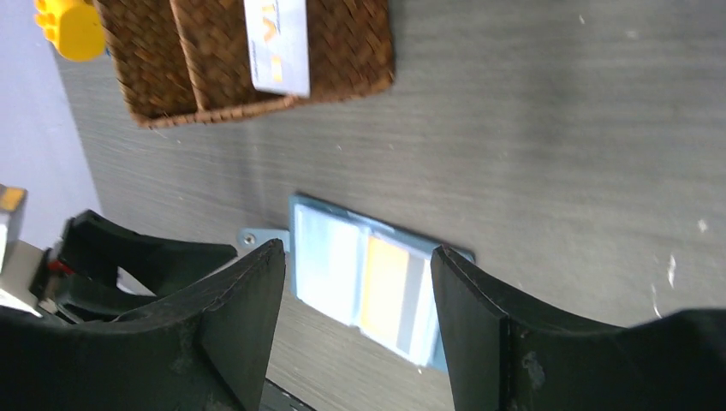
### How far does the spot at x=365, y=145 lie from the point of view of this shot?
10.2 in.

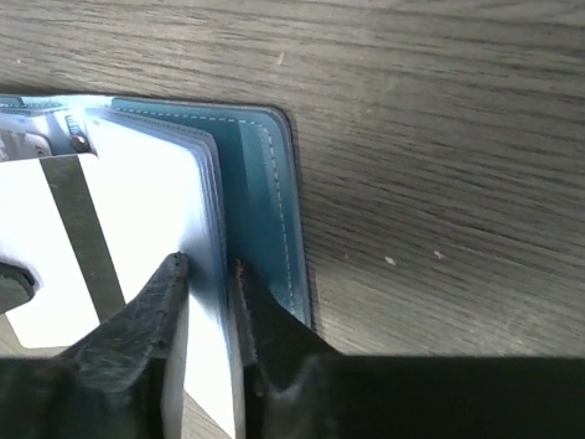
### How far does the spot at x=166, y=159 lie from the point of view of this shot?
5.3 in.

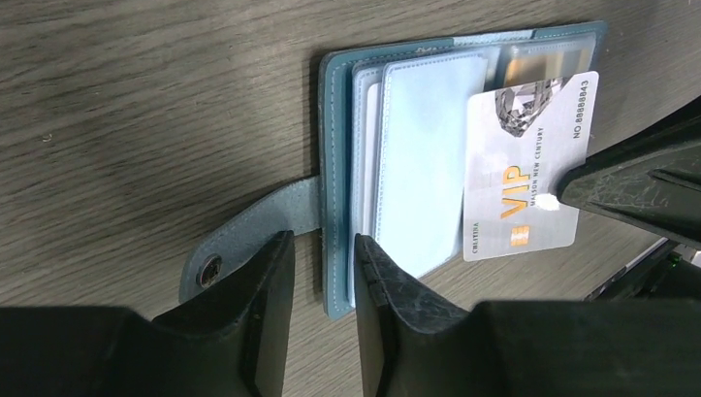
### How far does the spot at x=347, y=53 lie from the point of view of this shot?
5.0 in.

